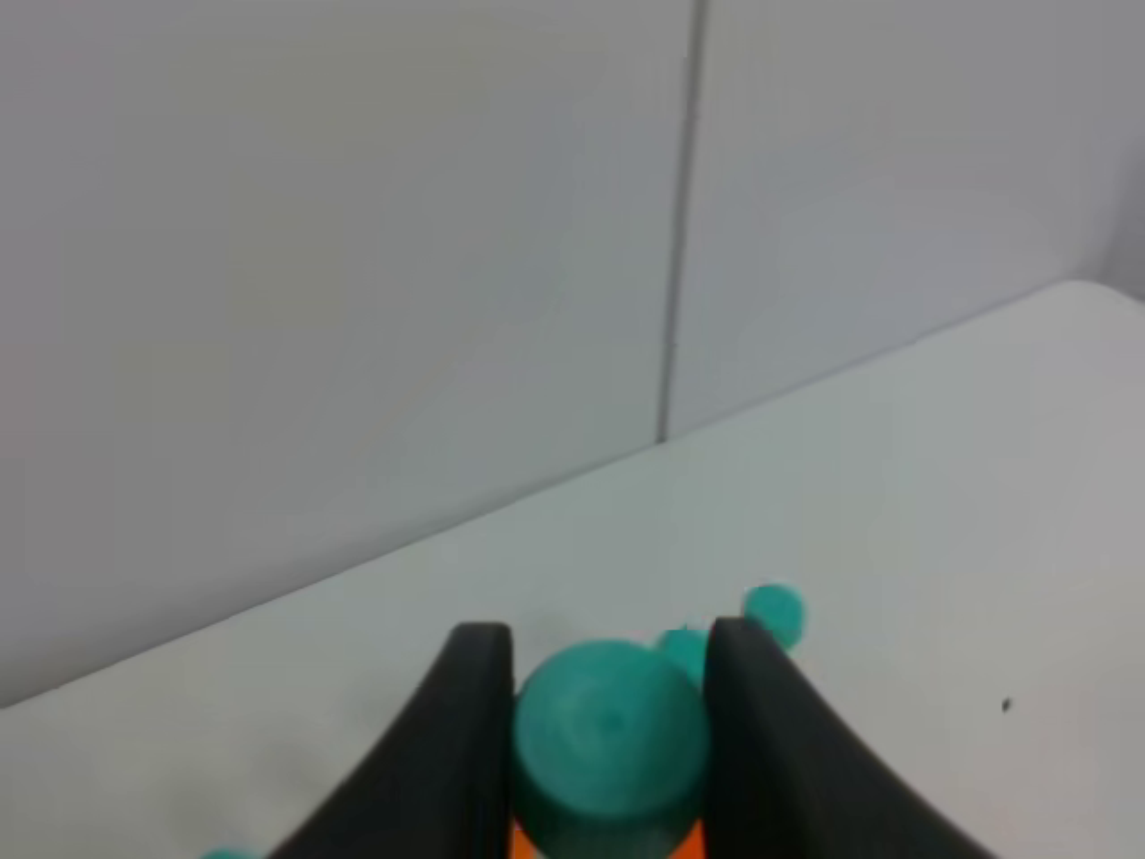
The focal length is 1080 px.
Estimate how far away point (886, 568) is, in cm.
57.0
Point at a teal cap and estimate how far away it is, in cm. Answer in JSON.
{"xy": [610, 720], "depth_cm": 11.0}
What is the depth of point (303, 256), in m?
0.438
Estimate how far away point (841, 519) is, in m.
0.604
